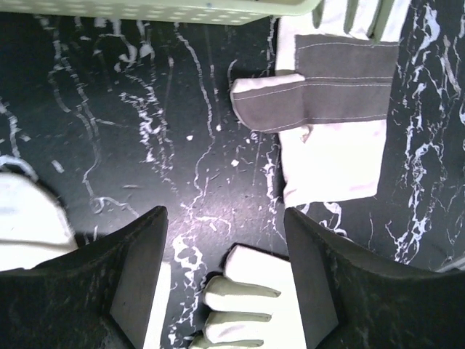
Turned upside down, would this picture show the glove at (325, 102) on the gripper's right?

no

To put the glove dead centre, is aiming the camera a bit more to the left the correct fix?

no

